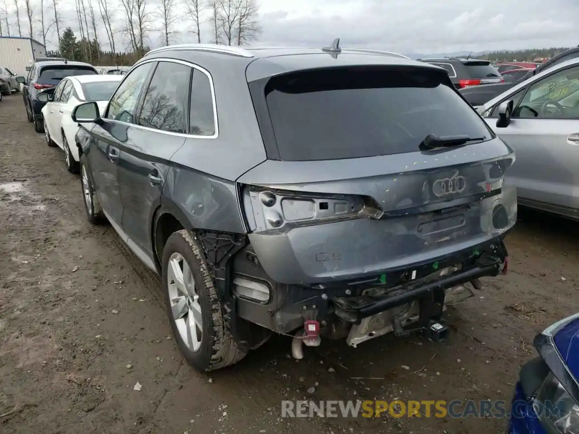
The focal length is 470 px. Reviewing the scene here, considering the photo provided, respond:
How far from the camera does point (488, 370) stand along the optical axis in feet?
9.50

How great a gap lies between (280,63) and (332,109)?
15.4 inches

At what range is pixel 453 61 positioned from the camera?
12.5m

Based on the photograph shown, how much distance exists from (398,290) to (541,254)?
2.97 meters

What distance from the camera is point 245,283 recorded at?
7.54ft

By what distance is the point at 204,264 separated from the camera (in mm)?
2533

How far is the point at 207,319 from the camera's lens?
2.53 metres

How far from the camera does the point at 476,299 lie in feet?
12.3

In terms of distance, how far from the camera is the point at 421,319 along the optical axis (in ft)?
8.23

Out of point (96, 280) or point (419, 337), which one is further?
point (96, 280)

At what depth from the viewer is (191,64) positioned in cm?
296

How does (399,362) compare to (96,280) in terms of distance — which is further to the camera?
(96,280)

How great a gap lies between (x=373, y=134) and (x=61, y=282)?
3.07 m

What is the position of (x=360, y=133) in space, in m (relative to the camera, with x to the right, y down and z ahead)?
(0.36, -0.42, 2.38)

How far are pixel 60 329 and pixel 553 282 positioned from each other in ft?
13.0

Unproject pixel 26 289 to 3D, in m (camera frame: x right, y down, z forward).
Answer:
(-2.20, 0.61, 3.94)

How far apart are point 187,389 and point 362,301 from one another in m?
1.23

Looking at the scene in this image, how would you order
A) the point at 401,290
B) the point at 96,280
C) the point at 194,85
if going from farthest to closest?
the point at 96,280 > the point at 194,85 > the point at 401,290

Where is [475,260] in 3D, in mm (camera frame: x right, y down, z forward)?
(1069, 251, 2693)

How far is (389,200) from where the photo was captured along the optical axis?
218cm

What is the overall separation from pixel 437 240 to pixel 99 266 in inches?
127

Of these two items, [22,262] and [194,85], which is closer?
[194,85]

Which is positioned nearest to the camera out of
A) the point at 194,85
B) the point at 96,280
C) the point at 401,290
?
the point at 401,290
